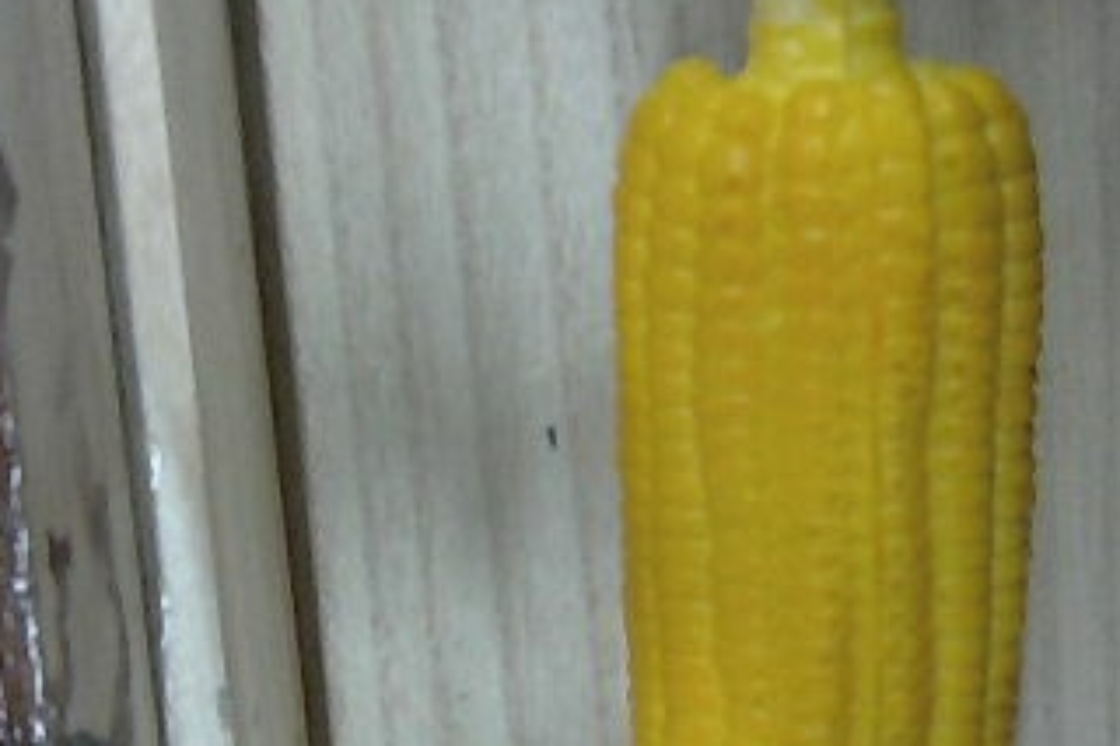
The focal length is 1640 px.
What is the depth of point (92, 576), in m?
0.212
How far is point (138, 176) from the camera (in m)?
0.212
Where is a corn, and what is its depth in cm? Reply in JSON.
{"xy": [827, 222], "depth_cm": 18.9}
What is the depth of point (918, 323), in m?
0.192
